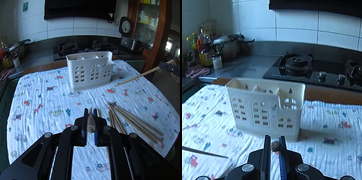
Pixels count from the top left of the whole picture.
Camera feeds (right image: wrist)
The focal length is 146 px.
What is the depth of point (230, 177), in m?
0.07
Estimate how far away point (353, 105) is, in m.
0.51
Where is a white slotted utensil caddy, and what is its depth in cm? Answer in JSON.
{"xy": [268, 108], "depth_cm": 34.1}
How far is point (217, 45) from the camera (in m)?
1.02
